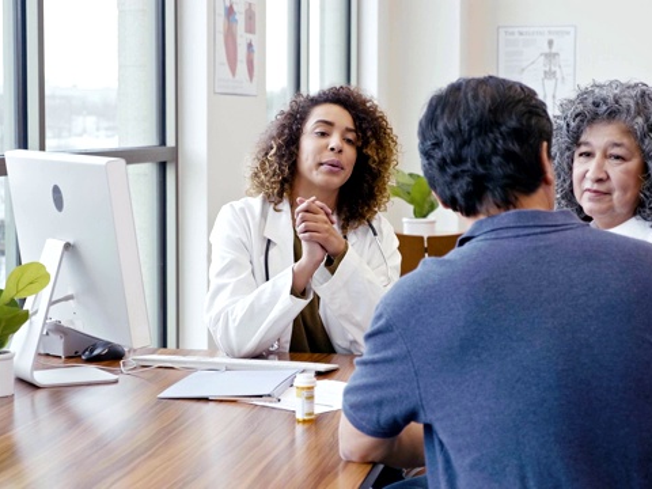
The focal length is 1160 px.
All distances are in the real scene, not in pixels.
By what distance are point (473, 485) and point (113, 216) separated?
1071 millimetres

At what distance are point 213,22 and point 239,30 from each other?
290 millimetres

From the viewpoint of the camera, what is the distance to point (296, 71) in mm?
6366

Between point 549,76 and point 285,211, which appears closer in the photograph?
point 285,211

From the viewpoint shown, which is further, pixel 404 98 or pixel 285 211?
pixel 404 98

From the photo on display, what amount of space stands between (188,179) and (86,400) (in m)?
2.16

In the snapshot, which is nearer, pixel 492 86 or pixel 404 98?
pixel 492 86

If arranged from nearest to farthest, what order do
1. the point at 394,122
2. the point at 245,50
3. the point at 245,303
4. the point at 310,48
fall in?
1. the point at 245,303
2. the point at 245,50
3. the point at 310,48
4. the point at 394,122

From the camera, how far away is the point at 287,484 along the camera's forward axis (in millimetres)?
1788

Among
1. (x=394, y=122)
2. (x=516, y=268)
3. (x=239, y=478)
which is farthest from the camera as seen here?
(x=394, y=122)

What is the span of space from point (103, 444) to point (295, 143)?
4.67 ft

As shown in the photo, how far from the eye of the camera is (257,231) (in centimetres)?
302

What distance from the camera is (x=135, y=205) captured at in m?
4.25

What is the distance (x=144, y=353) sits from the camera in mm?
2846

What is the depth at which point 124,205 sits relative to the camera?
233cm

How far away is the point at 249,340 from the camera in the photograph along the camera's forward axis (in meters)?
2.77

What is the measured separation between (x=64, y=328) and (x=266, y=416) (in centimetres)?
76

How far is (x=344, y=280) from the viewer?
9.40 feet

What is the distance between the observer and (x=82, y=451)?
1973 mm

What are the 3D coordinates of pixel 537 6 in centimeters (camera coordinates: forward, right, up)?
(816, 148, 167)

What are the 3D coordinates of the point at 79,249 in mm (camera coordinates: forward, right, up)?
(2464, -524, -10)

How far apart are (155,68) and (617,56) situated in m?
4.64

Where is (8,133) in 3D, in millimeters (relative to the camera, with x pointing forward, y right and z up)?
(3360, -921, 321)
